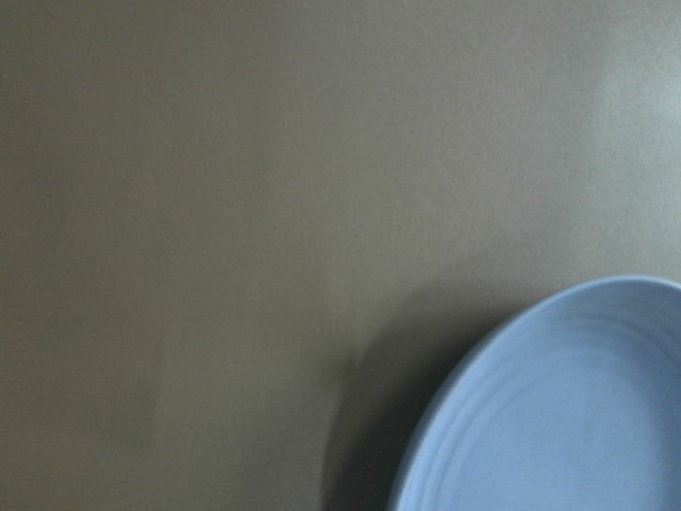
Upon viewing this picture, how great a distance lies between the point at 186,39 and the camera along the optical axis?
167 millimetres

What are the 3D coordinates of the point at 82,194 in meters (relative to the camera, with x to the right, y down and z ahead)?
(-0.083, -0.020, 0.158)

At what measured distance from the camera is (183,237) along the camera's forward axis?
16.9 centimetres

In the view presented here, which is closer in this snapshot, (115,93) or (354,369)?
(115,93)

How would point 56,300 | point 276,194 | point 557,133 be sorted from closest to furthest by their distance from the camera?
point 56,300, point 276,194, point 557,133

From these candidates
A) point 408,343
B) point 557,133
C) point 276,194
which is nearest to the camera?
point 276,194

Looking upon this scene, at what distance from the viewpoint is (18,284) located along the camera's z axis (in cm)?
15.3

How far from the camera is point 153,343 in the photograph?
0.167 m

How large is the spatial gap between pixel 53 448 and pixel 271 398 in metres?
0.071

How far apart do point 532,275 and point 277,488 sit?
0.139 meters

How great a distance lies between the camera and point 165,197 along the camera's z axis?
0.547 feet

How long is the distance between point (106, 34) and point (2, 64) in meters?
0.032

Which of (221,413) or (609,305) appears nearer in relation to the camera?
(221,413)

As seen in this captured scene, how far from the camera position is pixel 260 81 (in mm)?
176

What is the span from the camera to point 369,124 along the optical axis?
0.191 meters

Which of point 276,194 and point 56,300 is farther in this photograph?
point 276,194

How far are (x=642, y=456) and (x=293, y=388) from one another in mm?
184

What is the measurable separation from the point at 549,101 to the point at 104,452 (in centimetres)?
22.4

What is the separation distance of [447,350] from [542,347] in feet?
0.142

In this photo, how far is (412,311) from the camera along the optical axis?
200 mm

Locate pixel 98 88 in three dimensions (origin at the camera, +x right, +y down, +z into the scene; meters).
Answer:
(-0.078, -0.054, 0.158)

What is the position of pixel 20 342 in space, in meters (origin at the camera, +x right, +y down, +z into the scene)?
(-0.100, 0.026, 0.153)

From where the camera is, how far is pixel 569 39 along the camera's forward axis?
0.223 m
